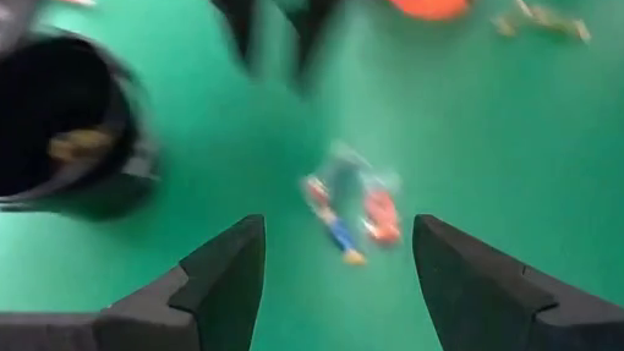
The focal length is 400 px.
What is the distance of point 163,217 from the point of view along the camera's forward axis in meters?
0.372

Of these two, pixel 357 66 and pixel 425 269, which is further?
pixel 357 66

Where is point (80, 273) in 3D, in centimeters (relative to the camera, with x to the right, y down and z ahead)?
(-21.0, 8.8, 35.6)

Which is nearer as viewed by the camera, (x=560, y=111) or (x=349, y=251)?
(x=349, y=251)

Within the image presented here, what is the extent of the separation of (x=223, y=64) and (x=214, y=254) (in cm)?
39.2

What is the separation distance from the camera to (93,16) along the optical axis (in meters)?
0.475

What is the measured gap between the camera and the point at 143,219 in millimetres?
372

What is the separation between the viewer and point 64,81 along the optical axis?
0.353 metres

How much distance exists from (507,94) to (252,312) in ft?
1.299

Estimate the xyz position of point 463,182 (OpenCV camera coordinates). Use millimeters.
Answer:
(141, 7, 370)

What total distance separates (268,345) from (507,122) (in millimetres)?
305

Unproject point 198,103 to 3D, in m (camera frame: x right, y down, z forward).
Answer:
(-0.121, -0.077, 0.419)

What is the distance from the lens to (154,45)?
45.2 centimetres

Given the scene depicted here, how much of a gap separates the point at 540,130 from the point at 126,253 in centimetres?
41.1

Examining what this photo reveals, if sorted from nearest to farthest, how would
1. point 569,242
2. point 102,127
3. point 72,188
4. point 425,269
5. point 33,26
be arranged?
point 425,269 → point 72,188 → point 569,242 → point 102,127 → point 33,26

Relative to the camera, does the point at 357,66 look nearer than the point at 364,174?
No

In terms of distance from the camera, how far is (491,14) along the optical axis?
0.446m

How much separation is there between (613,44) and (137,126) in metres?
0.487

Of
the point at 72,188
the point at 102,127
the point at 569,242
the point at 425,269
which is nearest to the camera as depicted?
the point at 425,269

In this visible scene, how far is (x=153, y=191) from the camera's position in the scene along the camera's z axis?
0.382 meters

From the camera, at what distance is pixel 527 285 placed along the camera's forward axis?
0.221ft

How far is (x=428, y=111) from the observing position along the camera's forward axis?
1.317 feet

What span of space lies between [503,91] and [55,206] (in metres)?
0.421
